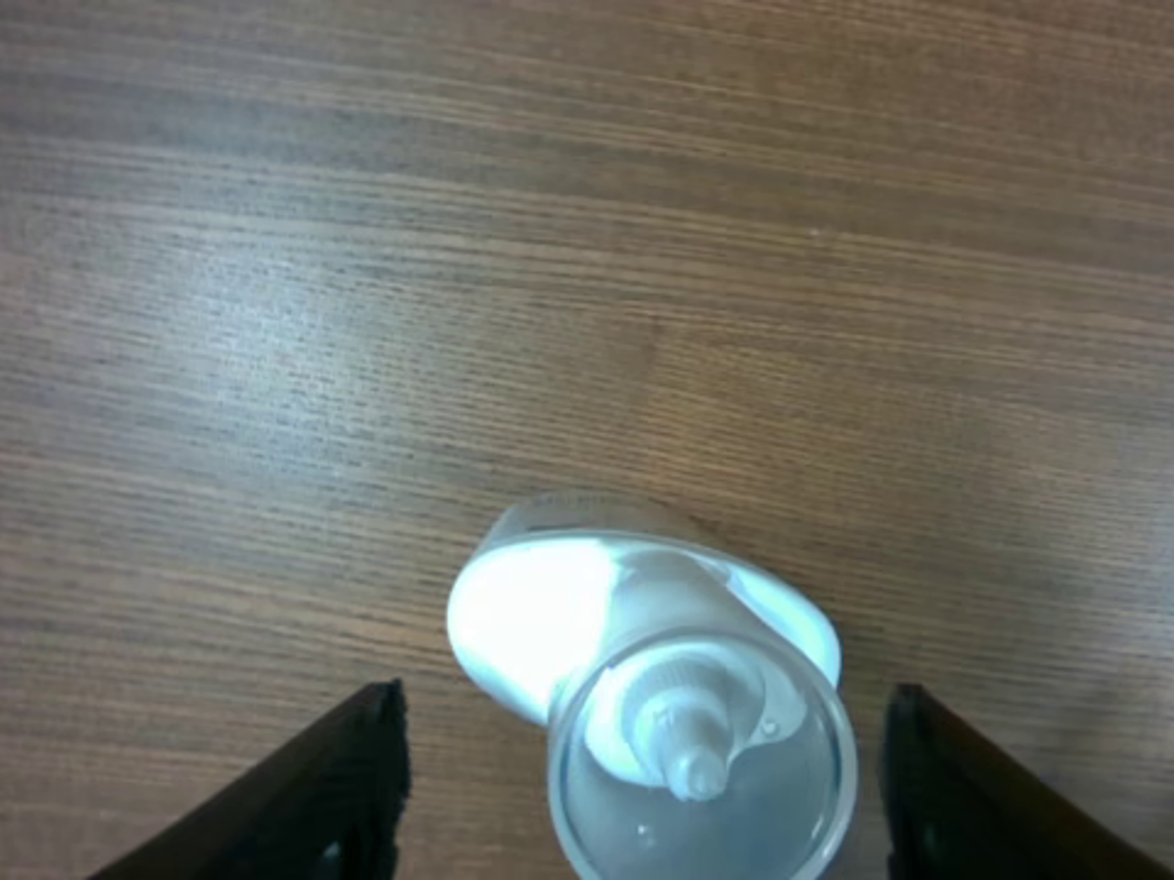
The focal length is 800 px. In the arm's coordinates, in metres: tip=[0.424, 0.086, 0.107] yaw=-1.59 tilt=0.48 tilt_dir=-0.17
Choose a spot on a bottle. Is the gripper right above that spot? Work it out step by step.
Bottle: at (722, 644)
Going straight down, the gripper lands at: (641, 722)
Offset right in the picture ≈ 0.007 m
Offset up in the picture ≈ 0.013 m
Picture right, in the arm's axes = (cos(yaw), sin(yaw)) = (cos(-1.59), sin(-1.59)) = (-0.019, -1.000)
Picture up, in the arm's axes = (-sin(yaw), cos(yaw)) = (1.000, -0.019)
Move = offset right × picture right + offset up × picture up = 0.007 × (-0.019, -1.000) + 0.013 × (1.000, -0.019) = (0.013, -0.007) m
Goal = tip + move = (0.424, 0.086) + (0.013, -0.007) = (0.437, 0.079) m
Length of the move = √(0.013² + (-0.007)²) = 0.015 m
Lined up (within 0.02 m)? 0.015 < 0.02, so yes
